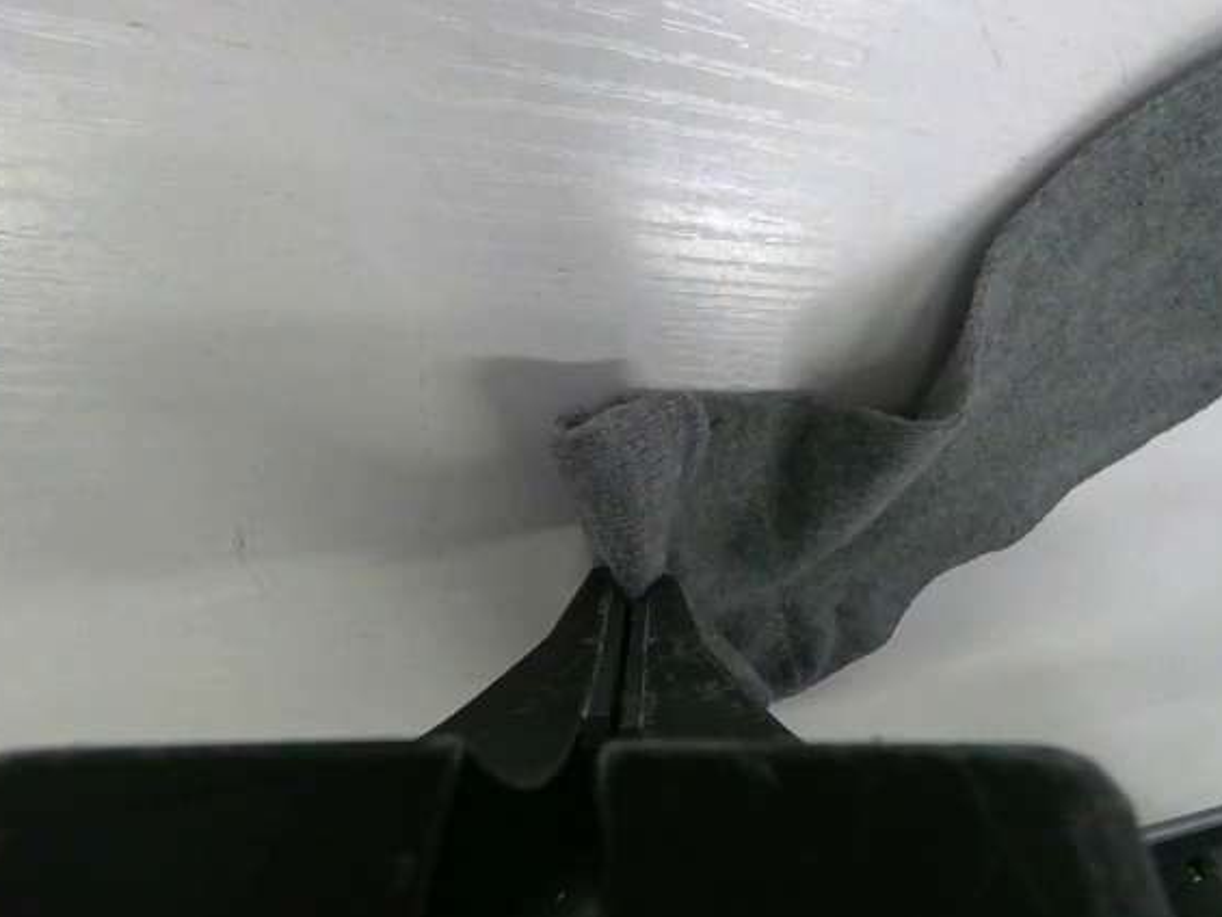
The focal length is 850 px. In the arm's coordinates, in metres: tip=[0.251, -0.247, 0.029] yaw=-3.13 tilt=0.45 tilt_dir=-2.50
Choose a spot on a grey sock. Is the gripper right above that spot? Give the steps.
Grey sock: pixel (1188, 238)
Spot straight below the gripper: (594, 511)
Gap right in the image ≈ 0.128 m
Gap up in the image ≈ 0.041 m
Image right, in the arm's axes = (cos(yaw), sin(yaw)) = (cos(-3.13), sin(-3.13)) = (-1.000, -0.012)
Image up, in the arm's axes = (-sin(yaw), cos(yaw)) = (0.012, -1.000)
Move = gap right × image right + gap up × image up = 0.128 × (-1.000, -0.012) + 0.041 × (0.012, -1.000) = (-0.128, -0.043) m
Goal = tip + move = (0.251, -0.247) + (-0.128, -0.043) = (0.123, -0.290) m
Distance to move = √((-0.128)² + (-0.043)²) = 0.135 m
Lined up (within 0.02 m)? 0.135 ≥ 0.02, so no
